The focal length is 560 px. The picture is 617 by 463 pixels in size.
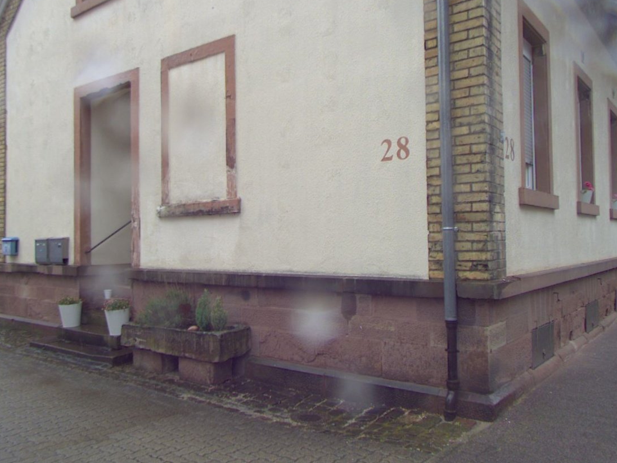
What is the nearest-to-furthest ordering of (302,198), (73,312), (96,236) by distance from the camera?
(302,198) < (73,312) < (96,236)

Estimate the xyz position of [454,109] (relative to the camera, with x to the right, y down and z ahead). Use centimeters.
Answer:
(126, -102, 502)

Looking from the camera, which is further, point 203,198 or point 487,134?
point 203,198

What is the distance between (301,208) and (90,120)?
448 centimetres

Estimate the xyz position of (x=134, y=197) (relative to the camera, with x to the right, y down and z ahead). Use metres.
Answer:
(-2.44, -0.46, 7.59)

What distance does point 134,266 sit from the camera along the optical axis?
749cm

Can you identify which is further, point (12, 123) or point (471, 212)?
point (12, 123)

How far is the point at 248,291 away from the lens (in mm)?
6410

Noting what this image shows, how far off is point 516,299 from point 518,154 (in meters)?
1.36

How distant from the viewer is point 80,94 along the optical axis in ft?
27.5

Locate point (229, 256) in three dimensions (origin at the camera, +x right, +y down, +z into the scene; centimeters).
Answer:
(-94, 29, 659)

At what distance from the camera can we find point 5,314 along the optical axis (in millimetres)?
9707

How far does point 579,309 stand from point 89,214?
707 centimetres

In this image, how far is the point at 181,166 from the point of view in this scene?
7.10 m

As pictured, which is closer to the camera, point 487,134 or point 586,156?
point 487,134

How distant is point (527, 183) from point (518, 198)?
0.29m

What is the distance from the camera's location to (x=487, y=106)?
193 inches

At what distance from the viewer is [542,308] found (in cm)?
616

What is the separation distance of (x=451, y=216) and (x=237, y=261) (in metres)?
2.63

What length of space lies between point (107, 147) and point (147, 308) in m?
3.55

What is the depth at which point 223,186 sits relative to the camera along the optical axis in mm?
6680

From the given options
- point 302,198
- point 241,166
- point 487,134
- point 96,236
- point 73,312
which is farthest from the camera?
point 96,236

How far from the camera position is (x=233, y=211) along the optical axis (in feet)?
21.6
